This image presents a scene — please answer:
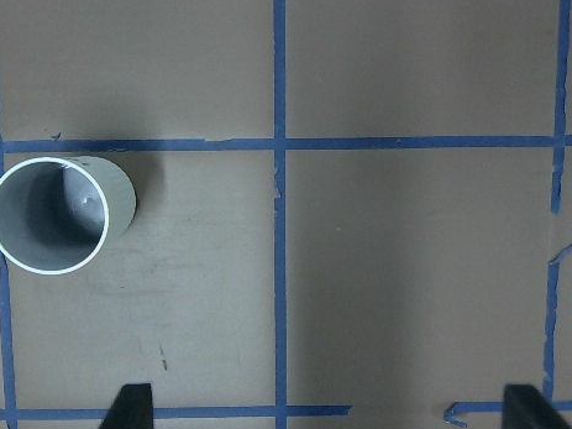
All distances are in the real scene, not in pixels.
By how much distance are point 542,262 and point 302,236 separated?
0.694ft

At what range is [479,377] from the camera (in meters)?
0.518

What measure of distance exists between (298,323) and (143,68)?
255 mm

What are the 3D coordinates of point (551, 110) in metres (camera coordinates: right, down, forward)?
(0.225, -0.088, 0.486)

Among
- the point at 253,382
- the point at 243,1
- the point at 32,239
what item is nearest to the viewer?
the point at 32,239

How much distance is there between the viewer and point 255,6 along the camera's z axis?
46.8 centimetres

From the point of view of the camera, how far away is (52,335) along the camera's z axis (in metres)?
0.504

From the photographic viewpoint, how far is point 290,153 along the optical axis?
486 mm

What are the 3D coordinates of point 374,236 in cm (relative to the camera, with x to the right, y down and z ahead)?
(7.7, 1.9, 49.8)

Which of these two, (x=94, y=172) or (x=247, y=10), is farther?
(x=247, y=10)

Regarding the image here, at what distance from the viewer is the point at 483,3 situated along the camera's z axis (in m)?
0.472

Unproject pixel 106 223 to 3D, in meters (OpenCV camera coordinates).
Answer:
(-0.125, 0.006, 0.398)

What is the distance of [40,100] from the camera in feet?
1.557

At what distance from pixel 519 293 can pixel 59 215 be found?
404 millimetres

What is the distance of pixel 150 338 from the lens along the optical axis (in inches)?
19.92

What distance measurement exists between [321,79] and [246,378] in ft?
0.883

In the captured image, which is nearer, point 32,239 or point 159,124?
point 32,239

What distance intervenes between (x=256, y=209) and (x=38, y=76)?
0.699 ft

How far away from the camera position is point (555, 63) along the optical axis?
481mm

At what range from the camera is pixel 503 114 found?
1.594 ft

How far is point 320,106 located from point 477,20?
149 millimetres

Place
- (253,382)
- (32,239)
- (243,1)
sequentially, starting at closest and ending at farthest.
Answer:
(32,239) → (243,1) → (253,382)
